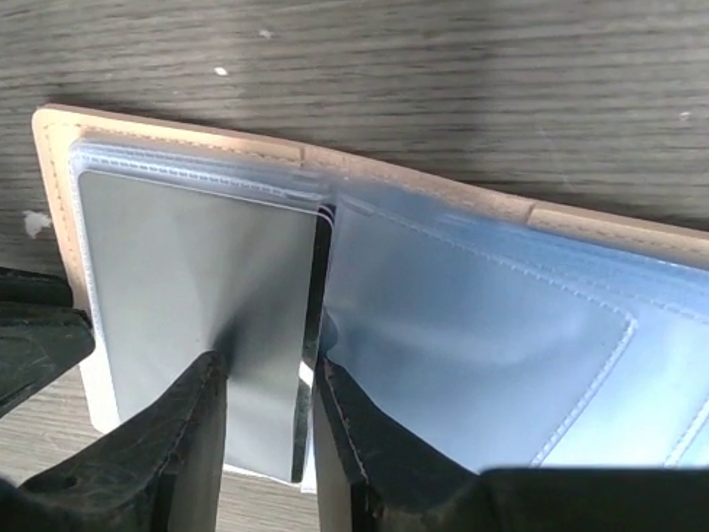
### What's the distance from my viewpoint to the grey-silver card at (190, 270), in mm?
It's roughly 136 millimetres from the lens.

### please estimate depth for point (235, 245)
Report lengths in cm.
13.0 centimetres or so.

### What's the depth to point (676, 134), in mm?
Around 109 millimetres.

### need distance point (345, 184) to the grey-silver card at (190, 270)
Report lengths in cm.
They're about 4.0 centimetres apart.

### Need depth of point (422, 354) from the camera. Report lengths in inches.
5.3 inches or so.

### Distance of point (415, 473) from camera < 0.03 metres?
No.

